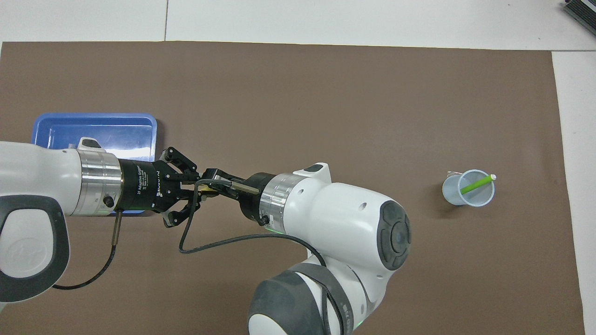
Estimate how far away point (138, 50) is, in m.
0.929
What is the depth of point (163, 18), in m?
0.941
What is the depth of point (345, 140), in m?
0.896
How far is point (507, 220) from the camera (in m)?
0.864
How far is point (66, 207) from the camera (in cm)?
38.9
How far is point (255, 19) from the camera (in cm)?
94.3
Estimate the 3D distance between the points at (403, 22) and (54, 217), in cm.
96.9
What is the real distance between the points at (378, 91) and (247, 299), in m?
0.679
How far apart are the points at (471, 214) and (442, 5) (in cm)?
62.6
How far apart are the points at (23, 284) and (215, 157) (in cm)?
58.1
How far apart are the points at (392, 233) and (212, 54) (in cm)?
79.8
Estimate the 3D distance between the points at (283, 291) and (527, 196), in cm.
85.7
